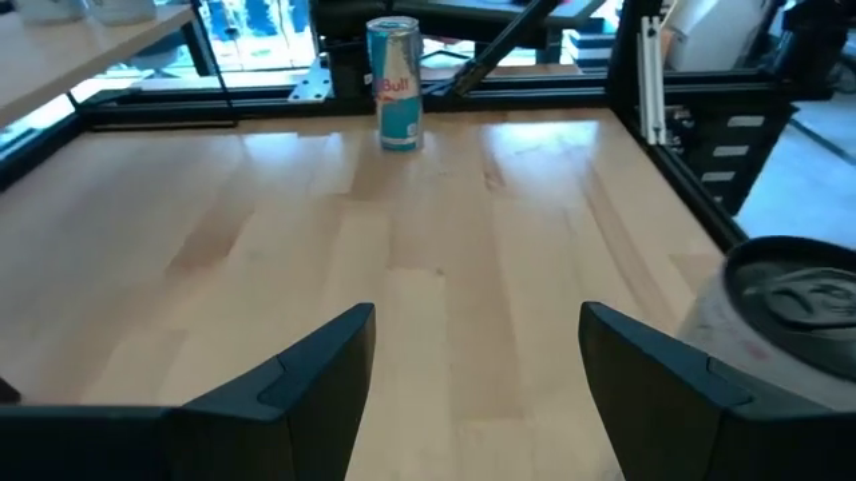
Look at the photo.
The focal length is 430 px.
With respect to the gripper, is the can at 393,34 located on the left or on the right? -> left
Homework: in the wrist camera image, how far above or below the gripper axis is the can at 393,34, in centimetres? No need to be exact. -> up 11
How far does the arm still need to advance before the fingertips are even with the can at 393,34, in centimetres? No need to be exact. Leave out the unit. -> 36
